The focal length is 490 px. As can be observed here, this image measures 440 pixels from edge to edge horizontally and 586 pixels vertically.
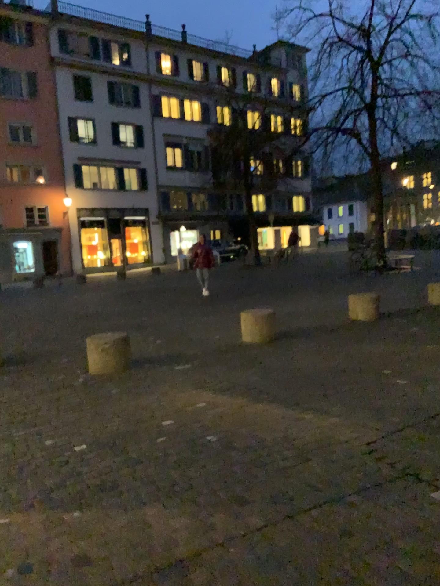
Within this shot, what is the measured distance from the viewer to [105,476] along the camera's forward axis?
2.90m

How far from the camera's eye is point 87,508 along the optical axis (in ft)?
8.40

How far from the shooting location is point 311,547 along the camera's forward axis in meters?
2.09

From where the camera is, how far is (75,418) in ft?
13.1

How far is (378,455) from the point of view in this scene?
9.84 ft

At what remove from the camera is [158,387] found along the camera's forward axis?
4.75 metres

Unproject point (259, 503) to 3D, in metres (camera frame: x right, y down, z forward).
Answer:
(0.20, 1.10, 2.47)

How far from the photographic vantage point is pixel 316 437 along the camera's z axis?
334 cm

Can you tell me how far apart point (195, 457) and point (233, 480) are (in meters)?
0.41

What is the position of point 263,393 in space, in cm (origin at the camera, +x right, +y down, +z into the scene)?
(40, 97, 439)

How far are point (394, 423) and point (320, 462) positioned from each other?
0.87 m

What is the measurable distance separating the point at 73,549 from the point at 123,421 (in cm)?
164

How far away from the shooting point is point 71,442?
349cm

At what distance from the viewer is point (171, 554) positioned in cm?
210

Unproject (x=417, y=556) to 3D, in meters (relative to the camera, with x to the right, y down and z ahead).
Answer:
(0.80, 1.09, 1.98)
